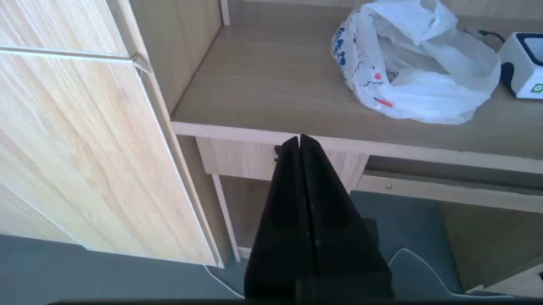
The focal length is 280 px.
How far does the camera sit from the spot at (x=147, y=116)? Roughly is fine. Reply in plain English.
I'd say 44 cm.
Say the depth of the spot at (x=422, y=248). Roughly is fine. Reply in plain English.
Around 110 cm.
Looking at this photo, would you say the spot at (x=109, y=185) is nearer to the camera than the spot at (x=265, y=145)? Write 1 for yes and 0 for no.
0
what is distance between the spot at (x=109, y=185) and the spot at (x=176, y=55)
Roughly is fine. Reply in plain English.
Approximately 37 cm.
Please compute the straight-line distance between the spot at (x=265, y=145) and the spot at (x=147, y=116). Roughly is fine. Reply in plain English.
About 20 cm.
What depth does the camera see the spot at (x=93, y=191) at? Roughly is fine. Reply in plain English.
It's 65 cm away.
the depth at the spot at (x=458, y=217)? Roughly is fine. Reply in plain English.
Looks like 107 cm.
